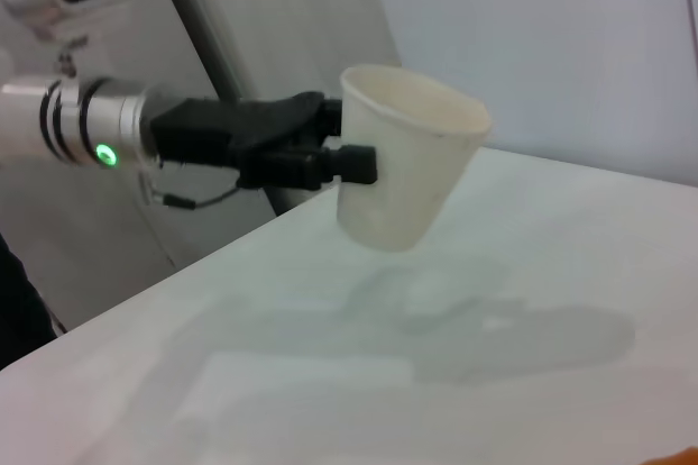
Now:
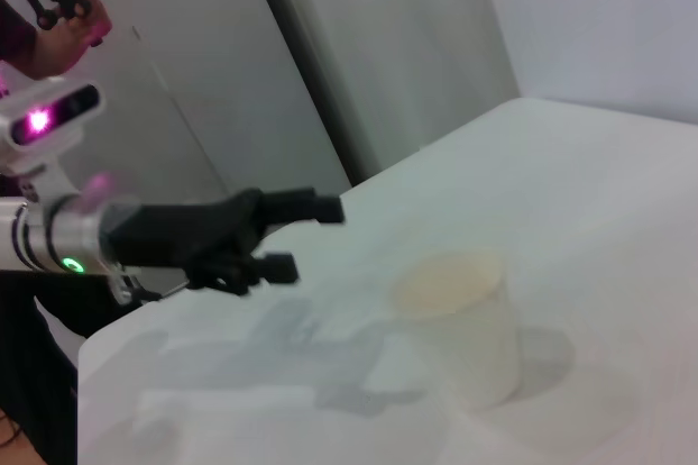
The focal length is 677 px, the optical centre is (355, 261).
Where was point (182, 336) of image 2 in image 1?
[93, 370]
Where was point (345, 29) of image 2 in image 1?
[267, 69]
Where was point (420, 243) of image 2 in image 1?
[331, 273]
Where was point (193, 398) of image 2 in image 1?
[102, 430]
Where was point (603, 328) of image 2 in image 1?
[490, 348]
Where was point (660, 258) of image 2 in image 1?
[542, 284]
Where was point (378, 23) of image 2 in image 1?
[298, 63]
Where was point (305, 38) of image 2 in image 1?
[229, 77]
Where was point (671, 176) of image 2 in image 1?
[556, 209]
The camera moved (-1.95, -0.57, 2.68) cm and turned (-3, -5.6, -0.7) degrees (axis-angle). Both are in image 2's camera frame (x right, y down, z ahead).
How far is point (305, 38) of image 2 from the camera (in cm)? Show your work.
In image 1: (229, 77)
Lens distortion: small
Without the rotation = (229, 77) rotated by (3, 5.6, 0.7) degrees = (297, 40)
Shift in x = 297 - 305 = -8 px, too small to triangulate
Estimated depth ~ 177.2 cm
